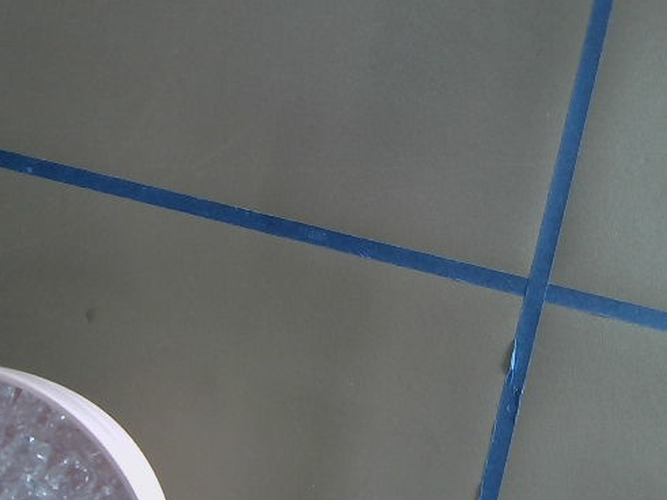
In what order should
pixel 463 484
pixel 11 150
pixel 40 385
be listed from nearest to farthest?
pixel 40 385
pixel 463 484
pixel 11 150

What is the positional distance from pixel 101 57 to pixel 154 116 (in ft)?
0.155

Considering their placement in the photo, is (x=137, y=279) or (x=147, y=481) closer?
(x=147, y=481)

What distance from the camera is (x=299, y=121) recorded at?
352 millimetres

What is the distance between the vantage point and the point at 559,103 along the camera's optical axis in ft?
1.135

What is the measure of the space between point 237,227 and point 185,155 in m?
0.051

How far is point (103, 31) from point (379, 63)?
0.160m

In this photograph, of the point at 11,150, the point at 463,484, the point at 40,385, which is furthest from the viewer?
the point at 11,150

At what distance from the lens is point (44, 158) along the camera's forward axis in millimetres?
357

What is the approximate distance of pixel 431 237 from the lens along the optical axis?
34.4cm

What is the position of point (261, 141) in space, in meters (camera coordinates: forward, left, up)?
(0.352, 0.040, 0.061)

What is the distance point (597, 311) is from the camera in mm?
338

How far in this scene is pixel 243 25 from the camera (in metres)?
0.357

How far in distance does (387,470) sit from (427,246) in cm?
12.2

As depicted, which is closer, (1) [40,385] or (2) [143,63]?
(1) [40,385]

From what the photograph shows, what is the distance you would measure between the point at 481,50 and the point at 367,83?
0.066m

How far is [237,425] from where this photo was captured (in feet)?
1.121

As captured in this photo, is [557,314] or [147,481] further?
[557,314]

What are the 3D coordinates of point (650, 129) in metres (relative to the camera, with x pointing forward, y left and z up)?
(0.343, -0.173, 0.066)

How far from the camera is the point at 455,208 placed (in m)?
0.344

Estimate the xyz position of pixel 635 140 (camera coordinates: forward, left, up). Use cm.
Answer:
(34.3, -16.4, 6.0)

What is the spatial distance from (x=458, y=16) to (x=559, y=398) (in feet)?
0.710

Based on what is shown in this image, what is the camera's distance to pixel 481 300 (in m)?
0.340
